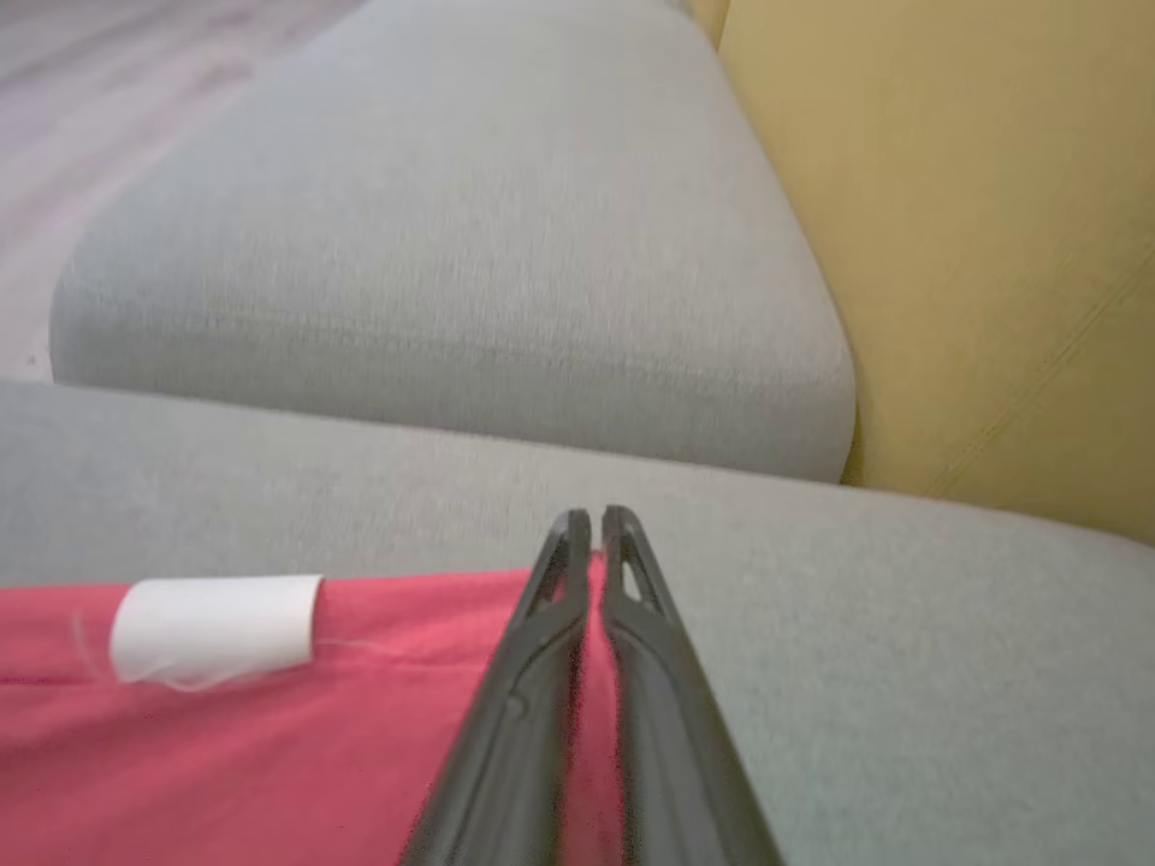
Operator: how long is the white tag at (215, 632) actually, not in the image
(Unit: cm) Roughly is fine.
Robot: around 5 centimeters
